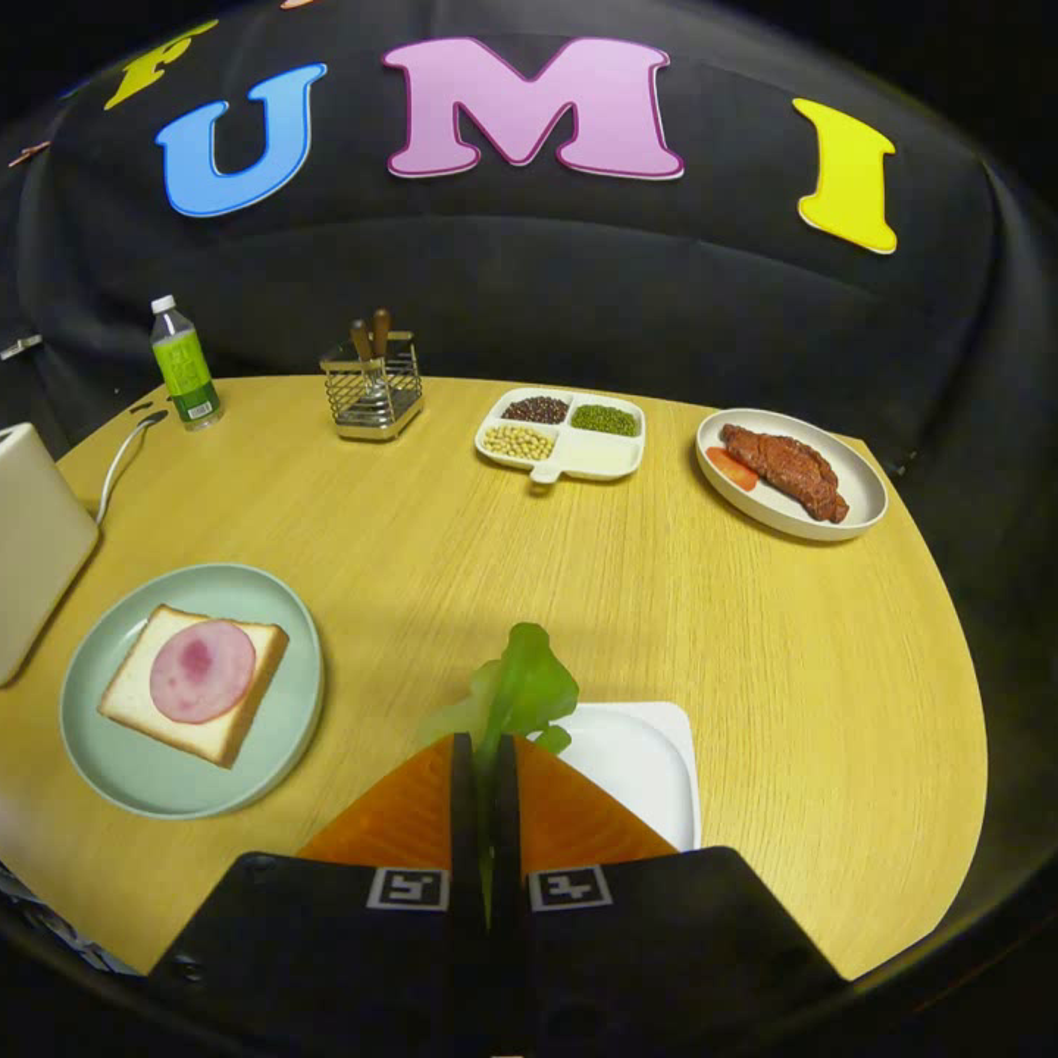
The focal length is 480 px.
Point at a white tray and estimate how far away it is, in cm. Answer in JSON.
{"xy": [591, 453], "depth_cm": 44.2}
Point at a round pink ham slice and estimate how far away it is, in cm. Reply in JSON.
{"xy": [200, 670], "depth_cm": 24.7}
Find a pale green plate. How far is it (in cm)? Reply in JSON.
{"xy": [147, 776], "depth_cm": 20.5}
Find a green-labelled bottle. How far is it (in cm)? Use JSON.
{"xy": [174, 335], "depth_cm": 46.2}
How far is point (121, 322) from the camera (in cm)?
66.4
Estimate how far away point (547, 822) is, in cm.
9.2
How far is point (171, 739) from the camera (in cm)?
21.3
